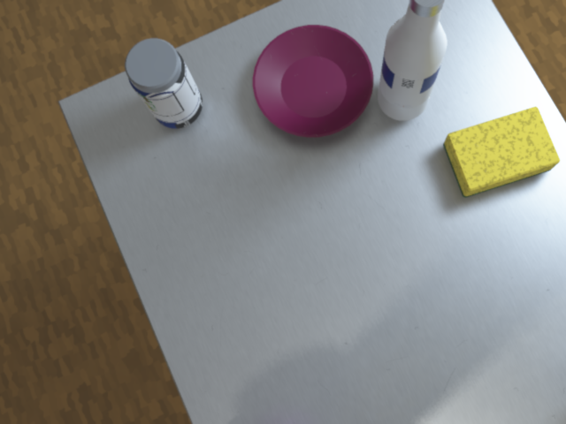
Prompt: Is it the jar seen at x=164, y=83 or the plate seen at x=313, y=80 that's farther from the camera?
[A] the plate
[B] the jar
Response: A

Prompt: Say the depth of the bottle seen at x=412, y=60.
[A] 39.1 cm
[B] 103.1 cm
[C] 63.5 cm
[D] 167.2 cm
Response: C

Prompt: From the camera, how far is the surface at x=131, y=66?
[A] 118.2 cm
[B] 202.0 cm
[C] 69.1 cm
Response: C

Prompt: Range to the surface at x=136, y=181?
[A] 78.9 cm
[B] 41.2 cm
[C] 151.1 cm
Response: A

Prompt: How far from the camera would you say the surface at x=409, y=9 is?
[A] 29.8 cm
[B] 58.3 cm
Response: B

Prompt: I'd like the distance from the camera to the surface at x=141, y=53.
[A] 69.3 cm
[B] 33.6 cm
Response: A

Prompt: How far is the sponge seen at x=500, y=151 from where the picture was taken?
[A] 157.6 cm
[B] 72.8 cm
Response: B

